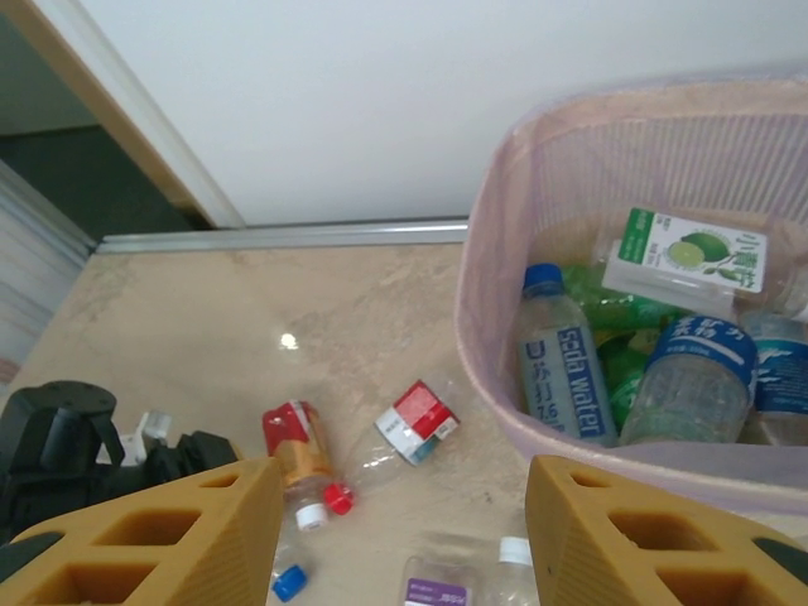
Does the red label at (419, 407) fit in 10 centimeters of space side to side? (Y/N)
Y
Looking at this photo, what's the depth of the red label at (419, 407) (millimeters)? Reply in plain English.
Along the camera's viewing axis, the red label at (419, 407) is 494 millimeters out.
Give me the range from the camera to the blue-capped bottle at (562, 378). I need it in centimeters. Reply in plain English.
The blue-capped bottle at (562, 378) has a depth from the camera of 33.7 centimeters.
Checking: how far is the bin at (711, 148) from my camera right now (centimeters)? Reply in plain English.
Seen from the camera, the bin at (711, 148) lies at a depth of 33.5 centimeters.
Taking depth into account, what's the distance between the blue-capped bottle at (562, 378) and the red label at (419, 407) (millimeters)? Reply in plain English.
The red label at (419, 407) lies at a distance from the blue-capped bottle at (562, 378) of about 189 millimeters.
